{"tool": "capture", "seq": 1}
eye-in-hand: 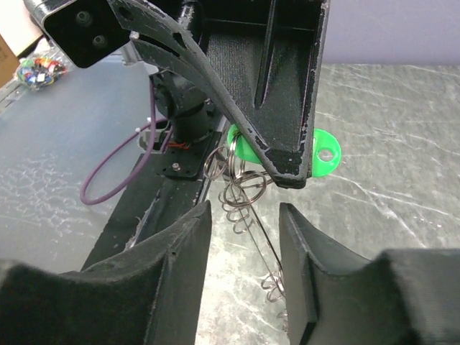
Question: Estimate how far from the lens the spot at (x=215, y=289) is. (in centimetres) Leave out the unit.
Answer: 37.8

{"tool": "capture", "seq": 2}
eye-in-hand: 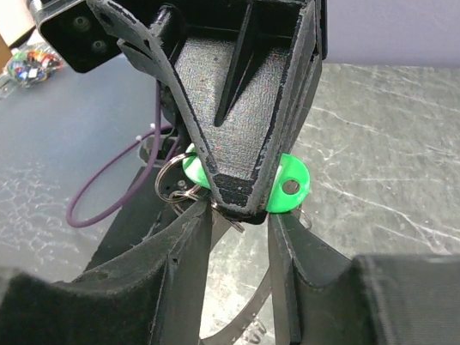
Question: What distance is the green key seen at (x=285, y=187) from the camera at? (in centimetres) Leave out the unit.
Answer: 13.4

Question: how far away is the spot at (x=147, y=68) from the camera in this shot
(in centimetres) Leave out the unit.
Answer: 18.9

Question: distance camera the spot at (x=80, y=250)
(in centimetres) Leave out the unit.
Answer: 46.3

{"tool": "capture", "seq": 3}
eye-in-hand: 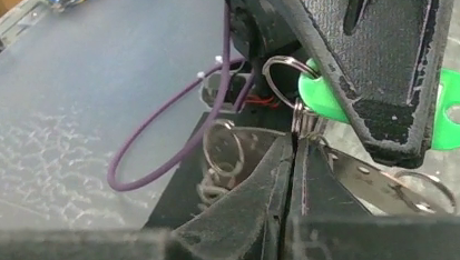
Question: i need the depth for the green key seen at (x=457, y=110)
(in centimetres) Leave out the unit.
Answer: 11.2

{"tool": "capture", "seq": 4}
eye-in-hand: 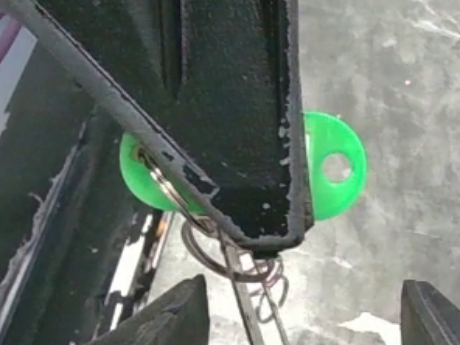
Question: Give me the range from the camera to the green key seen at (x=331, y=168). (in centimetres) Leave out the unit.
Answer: 13.9

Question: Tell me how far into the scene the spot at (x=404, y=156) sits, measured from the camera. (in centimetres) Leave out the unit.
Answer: 35.2

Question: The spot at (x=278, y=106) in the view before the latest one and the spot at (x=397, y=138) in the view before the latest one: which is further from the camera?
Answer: spot at (x=278, y=106) in the view before the latest one

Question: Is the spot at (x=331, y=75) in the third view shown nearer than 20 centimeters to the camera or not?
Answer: yes

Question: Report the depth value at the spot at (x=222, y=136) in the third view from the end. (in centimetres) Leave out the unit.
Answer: 13.5

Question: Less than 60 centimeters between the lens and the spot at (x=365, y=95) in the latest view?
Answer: yes

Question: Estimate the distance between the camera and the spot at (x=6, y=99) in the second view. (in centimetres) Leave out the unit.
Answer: 75.2

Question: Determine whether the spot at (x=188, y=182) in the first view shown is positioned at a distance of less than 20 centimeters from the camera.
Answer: no

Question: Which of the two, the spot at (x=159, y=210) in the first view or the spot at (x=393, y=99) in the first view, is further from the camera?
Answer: spot at (x=393, y=99) in the first view

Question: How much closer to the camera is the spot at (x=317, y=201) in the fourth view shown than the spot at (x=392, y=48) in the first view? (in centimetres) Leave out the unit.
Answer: 49.7

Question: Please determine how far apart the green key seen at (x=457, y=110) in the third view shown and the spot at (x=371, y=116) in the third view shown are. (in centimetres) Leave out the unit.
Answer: 2.2

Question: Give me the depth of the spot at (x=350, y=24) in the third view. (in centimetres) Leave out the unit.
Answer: 12.2

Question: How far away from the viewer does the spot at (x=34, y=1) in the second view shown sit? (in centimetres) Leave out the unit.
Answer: 19.5

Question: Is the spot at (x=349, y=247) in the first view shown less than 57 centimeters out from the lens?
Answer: yes

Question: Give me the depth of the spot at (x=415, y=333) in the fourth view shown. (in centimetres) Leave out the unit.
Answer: 11.2

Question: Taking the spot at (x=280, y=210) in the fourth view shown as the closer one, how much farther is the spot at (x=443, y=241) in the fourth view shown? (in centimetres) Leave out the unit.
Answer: 18.8

